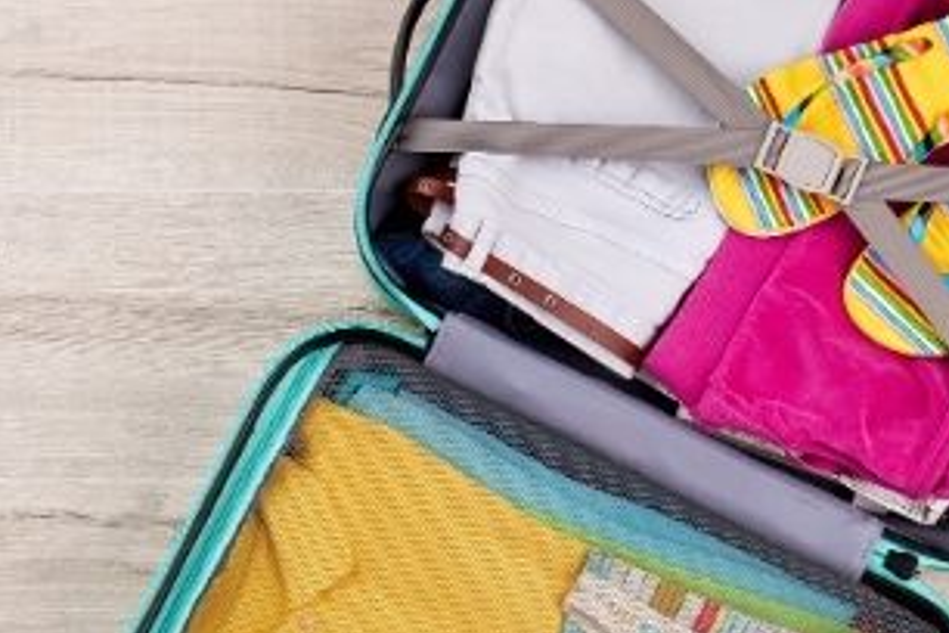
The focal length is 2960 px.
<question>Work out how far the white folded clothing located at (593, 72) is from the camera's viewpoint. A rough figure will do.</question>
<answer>about 1.9 m</answer>
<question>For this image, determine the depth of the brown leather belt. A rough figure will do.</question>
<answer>about 2.0 m</answer>
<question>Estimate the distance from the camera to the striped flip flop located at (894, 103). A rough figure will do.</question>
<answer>about 1.9 m</answer>
